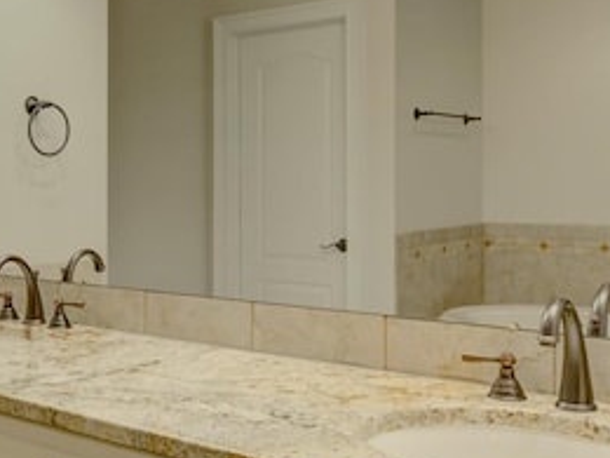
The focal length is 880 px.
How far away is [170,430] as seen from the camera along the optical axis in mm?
1288

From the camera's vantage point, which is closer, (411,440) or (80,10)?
(411,440)

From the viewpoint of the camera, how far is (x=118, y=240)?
223 cm

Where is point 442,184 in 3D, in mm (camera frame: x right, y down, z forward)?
(262, -90, 1778)

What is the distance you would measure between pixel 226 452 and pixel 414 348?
635 mm

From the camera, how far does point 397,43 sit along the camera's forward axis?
185cm

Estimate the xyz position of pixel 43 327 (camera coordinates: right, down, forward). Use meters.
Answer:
(-0.68, 0.26, 2.23)

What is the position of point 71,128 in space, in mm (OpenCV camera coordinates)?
(-648, -280, 2363)

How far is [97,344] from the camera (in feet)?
6.57

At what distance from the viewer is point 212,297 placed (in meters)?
2.05

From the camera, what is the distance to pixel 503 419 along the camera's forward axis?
1.45 meters

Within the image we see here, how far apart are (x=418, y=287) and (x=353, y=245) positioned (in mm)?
177

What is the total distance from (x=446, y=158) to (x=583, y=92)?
27 cm

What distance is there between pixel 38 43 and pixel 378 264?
122 centimetres

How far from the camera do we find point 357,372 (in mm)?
1758

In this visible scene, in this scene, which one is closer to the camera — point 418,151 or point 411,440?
point 411,440

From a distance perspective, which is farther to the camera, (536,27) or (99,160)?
(99,160)

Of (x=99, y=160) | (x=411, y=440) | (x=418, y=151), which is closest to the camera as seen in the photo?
(x=411, y=440)

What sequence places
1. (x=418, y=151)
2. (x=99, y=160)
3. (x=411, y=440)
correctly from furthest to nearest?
(x=99, y=160)
(x=418, y=151)
(x=411, y=440)

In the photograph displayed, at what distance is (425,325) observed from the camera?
1746mm

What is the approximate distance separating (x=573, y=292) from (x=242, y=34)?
3.08 feet

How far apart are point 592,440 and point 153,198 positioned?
1195 millimetres

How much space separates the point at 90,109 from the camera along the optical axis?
232 centimetres
